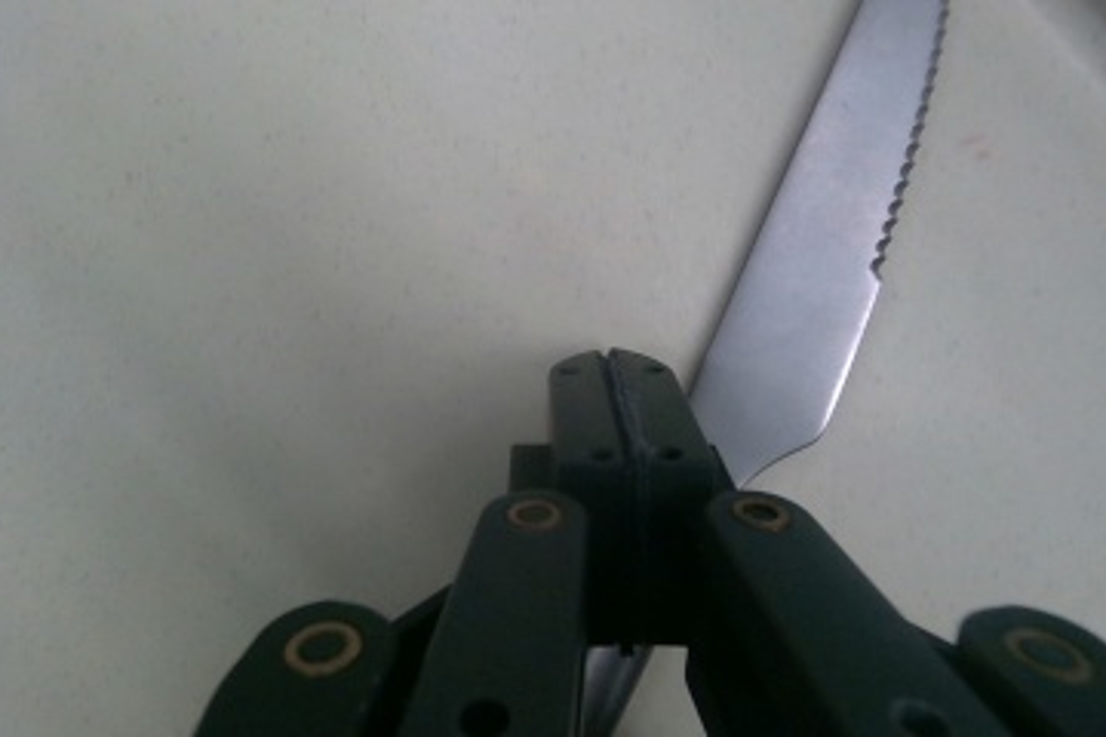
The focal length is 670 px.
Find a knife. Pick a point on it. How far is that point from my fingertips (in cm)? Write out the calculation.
Where the fingertips would meet: at (595, 406), depth ≈ 11.2 cm
Knife: at (781, 351), depth ≈ 11.0 cm
Ahead = object depth - fingertip depth = 11.0 - 11.2 = -0.2 cm
Right of the fingertips ≈ 3.1 cm
Down from the fingertips ≈ -0.9 cm
Total distance = √(ahead² + right² + down²) = √((-0.2)² + 3.1² + (-0.9)²) = 3.2 cm
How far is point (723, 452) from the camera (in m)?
0.092
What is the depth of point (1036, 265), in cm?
10.7
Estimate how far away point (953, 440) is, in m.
0.109
